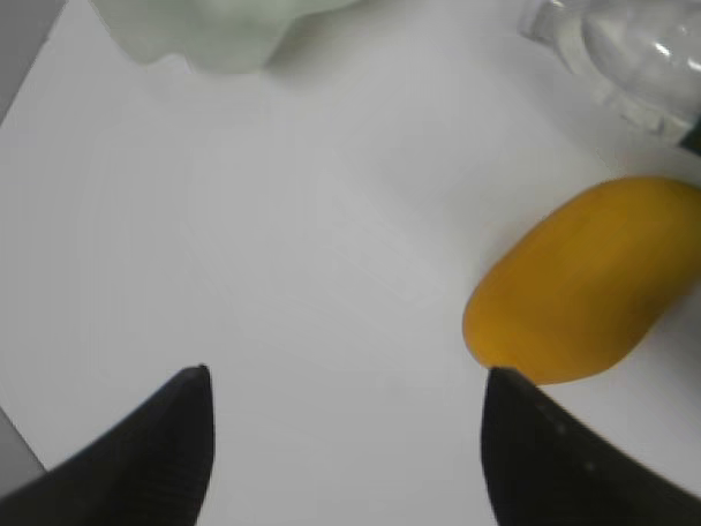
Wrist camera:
If an object at the centre and the bottle @ column 633, row 49 were listed from left to right, would the bottle @ column 633, row 49 be listed before or after the centre object?
A: before
B: after
B
If the gripper and the bottle @ column 633, row 49 were listed in the camera's left-to-right order, would the bottle @ column 633, row 49 come last?
A: no
B: yes
B
Tearing strips off a print of this image starting at its bottom, which of the mango @ column 566, row 305 or the bottle @ column 633, row 49 is torn away first?
A: the bottle
B: the mango
B
With y pointing up, when moving the mouse from the mango @ column 566, row 305 to the bottle @ column 633, row 49, is the vertical offset negative or positive?
A: negative
B: positive
B
